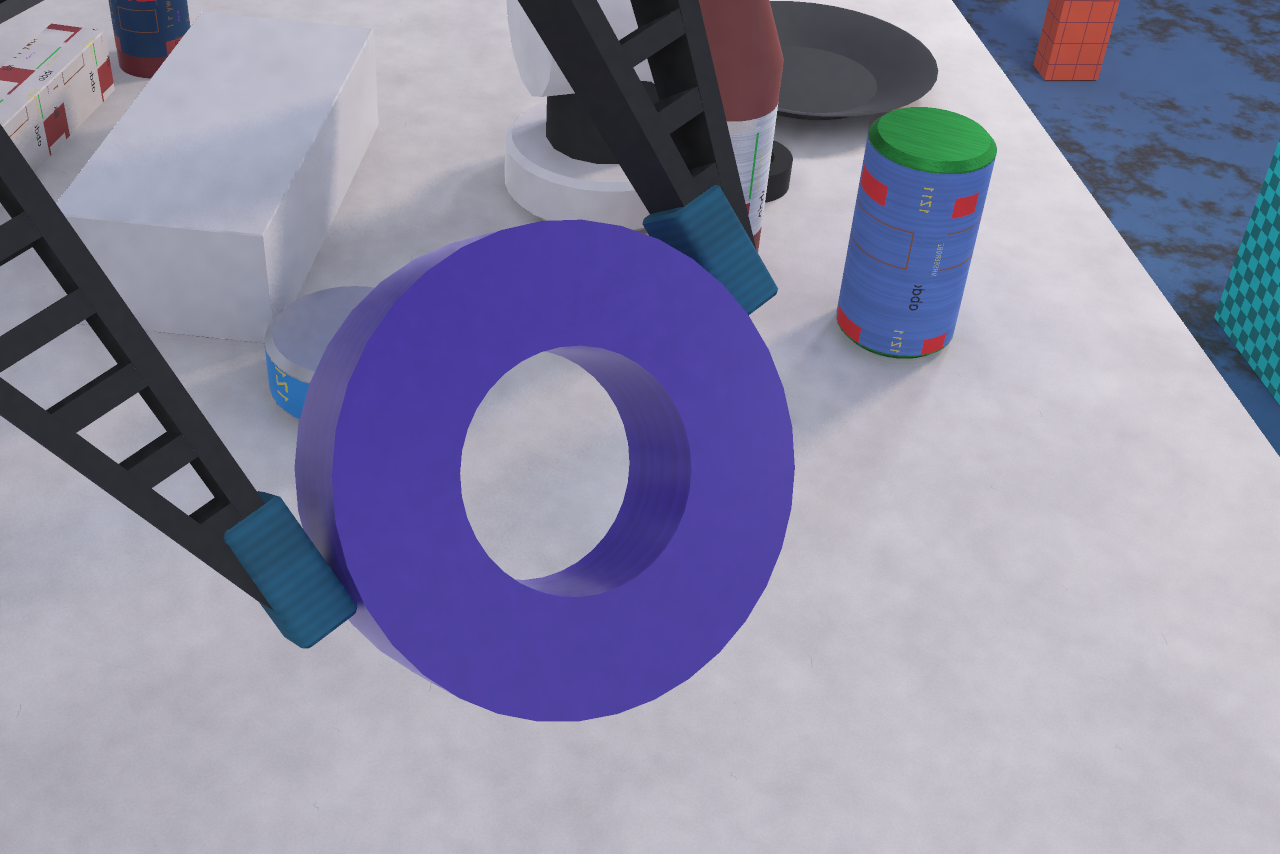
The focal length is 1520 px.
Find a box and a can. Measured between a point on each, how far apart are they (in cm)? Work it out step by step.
Box: at (228, 172), depth ≈ 80.6 cm
Can: at (914, 230), depth ≈ 77.6 cm
Offset in the image plane ≈ 36.1 cm
Depth offset = 80.6 - 77.6 = 3.0 cm
Straight-line distance = sqrt(offset in the image plane^2 + depth offset^2) = sqrt(36.1^2 + 3.0^2) = 36.2 cm
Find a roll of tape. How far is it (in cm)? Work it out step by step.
Pixel: (667, 523)
Opposite edges: (440, 248), (662, 693)
Size in the image = sqrt((662 - 440)^2 + (693 - 248)^2) = 497 px
Physical size ≈ 6.4 cm
Distance from the camera = focal length * physical size / size in the image = 1520 * 6.4 / 497 = 19.6 cm
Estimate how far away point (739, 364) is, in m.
0.203
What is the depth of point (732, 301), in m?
0.202
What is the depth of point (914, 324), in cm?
81.1
